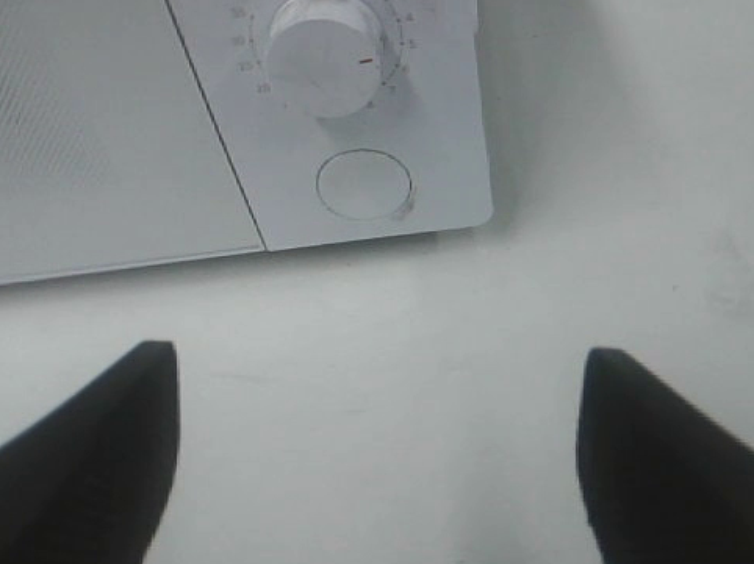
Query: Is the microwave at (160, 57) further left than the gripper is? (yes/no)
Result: Yes
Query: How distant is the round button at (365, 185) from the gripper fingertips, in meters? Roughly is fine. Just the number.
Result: 0.17
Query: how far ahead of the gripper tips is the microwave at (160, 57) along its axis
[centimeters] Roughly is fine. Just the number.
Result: 16
